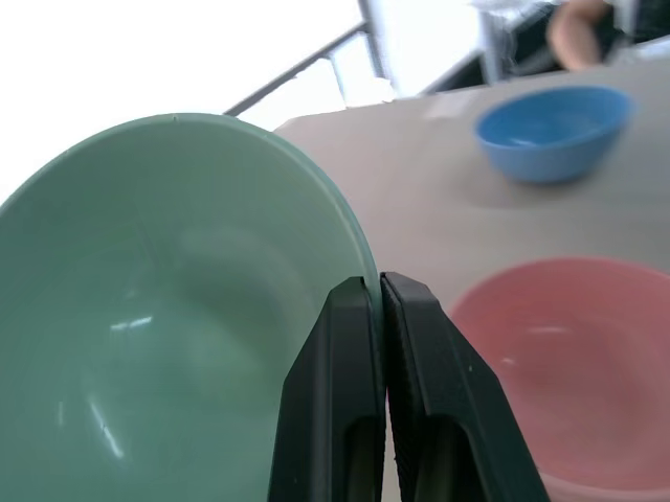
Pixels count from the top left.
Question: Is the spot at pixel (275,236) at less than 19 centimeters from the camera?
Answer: yep

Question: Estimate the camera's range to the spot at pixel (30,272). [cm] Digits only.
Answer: 13.2

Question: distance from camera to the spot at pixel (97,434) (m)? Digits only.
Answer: 0.137

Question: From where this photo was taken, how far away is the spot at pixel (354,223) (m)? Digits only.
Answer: 0.093

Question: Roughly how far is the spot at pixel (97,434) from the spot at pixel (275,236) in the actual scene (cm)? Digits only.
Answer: 9.2

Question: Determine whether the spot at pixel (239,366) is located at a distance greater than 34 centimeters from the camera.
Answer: nope

